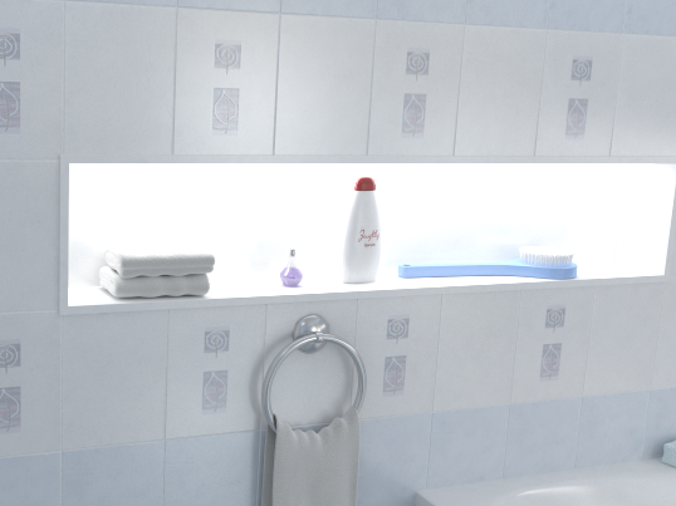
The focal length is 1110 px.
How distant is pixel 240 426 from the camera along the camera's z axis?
271cm

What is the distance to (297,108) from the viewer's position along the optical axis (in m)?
2.64

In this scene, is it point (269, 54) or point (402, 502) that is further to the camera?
point (402, 502)

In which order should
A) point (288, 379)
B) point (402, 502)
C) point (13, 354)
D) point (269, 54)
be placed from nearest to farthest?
point (13, 354) < point (269, 54) < point (288, 379) < point (402, 502)

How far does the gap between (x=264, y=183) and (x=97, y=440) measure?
2.56ft

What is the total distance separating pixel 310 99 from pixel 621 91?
937mm

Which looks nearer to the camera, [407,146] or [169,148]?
[169,148]

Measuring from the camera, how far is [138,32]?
2.42 m

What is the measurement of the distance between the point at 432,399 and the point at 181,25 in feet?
3.90

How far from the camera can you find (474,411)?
3.05m

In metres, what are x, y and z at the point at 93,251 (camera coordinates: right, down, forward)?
(-0.59, 0.00, 2.65)

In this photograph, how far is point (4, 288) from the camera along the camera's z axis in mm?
2362

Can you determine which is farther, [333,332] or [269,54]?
[333,332]

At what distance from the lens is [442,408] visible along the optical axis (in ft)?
9.84

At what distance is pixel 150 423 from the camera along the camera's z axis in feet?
8.48

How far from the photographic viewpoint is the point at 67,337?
8.04 ft

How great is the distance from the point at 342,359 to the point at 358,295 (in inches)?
6.6

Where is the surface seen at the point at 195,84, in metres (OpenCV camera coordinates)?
(-0.32, -0.38, 2.50)

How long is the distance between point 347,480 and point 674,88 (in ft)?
4.62

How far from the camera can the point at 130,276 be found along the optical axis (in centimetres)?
252

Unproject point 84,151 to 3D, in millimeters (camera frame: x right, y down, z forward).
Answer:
(-551, -223, 2401)

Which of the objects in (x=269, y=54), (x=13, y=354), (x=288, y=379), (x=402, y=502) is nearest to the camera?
(x=13, y=354)

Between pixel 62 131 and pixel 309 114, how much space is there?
1.97 feet
